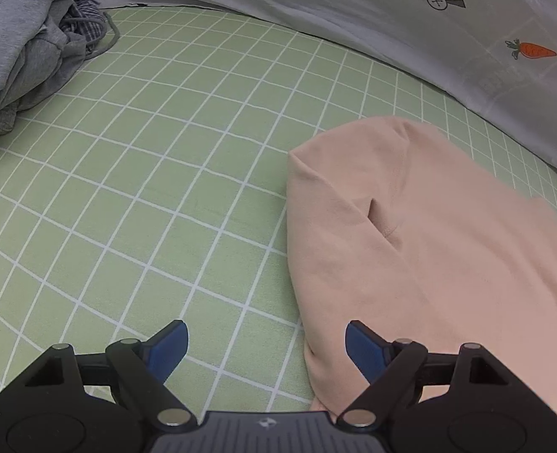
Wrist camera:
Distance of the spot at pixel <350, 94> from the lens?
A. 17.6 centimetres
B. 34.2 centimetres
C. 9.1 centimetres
B
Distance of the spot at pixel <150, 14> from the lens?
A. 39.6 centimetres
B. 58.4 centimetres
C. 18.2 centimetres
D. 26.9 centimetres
A
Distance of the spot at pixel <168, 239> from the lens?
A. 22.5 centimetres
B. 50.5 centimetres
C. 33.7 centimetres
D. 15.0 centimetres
A
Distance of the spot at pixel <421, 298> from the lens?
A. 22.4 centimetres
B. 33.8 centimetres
A
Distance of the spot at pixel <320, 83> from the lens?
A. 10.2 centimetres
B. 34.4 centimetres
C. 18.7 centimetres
B
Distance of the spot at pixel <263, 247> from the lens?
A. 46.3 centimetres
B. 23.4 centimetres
B
